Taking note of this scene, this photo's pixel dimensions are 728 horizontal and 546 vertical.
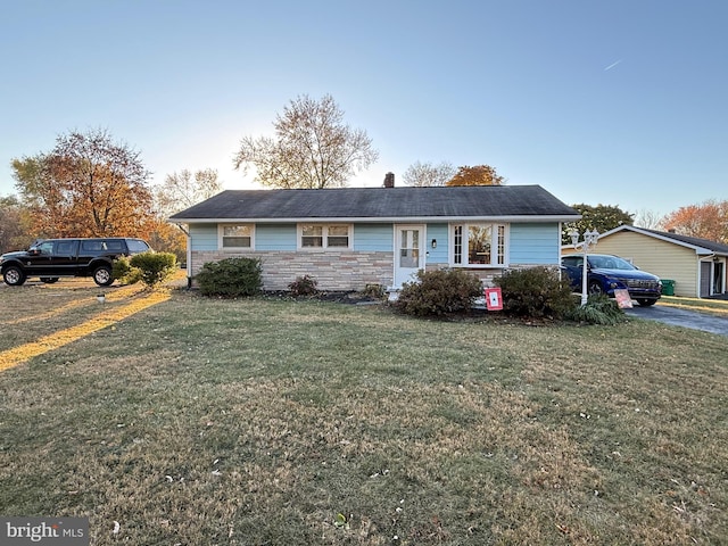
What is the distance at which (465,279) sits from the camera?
8.62 metres

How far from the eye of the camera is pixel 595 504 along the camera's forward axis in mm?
2154

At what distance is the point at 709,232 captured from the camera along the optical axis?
34594mm

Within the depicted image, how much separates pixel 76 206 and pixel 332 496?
27571 mm

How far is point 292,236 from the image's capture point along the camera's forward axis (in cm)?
1224

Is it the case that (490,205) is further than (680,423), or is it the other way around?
(490,205)

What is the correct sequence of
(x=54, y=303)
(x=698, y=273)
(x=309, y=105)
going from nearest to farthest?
(x=54, y=303), (x=698, y=273), (x=309, y=105)

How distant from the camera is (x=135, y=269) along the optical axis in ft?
39.5

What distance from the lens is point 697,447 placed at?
286 centimetres

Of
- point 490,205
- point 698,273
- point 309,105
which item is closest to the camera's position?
point 490,205

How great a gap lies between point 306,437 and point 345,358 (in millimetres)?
2134

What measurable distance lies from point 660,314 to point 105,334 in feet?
44.4

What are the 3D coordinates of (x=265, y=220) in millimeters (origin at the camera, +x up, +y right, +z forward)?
(1760, -3275, 11836)

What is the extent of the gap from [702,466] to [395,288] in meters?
9.21

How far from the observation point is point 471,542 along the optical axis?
1852mm

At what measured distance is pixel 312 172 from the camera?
27.9 metres

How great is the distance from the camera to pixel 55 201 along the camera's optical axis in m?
22.8

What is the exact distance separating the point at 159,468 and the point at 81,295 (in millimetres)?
11290

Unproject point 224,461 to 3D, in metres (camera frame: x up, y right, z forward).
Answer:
(-1.35, -1.00, 2.56)

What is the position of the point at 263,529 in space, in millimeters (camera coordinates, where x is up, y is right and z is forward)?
(-1380, -542, 1913)

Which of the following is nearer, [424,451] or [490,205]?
[424,451]

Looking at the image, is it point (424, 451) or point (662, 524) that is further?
point (424, 451)

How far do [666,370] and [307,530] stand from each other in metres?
5.41
